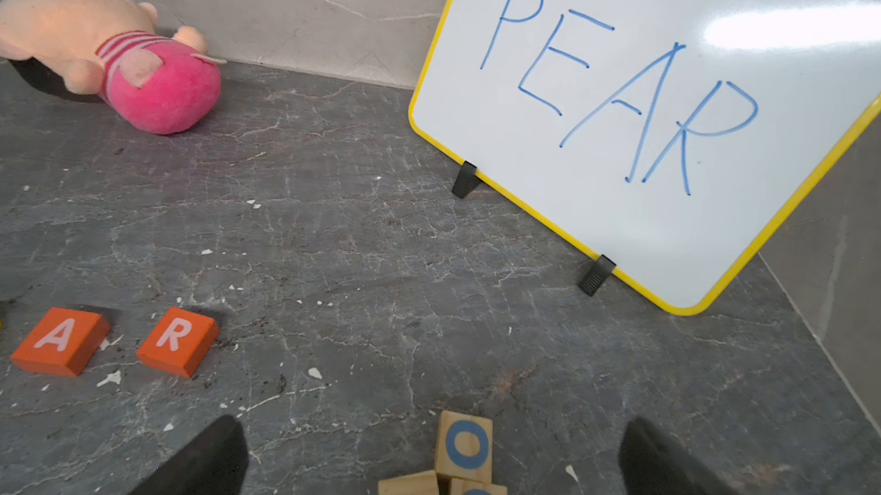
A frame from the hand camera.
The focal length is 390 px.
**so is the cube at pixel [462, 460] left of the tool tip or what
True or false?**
false

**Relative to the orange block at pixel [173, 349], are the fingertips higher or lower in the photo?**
lower

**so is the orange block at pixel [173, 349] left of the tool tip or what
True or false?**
true

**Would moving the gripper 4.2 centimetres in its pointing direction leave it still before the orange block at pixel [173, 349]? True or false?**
true

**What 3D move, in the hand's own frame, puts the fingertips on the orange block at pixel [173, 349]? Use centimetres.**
15.4 centimetres left, 7.8 centimetres down, 10.3 centimetres forward

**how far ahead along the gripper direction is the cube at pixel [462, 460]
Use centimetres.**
6.8 centimetres

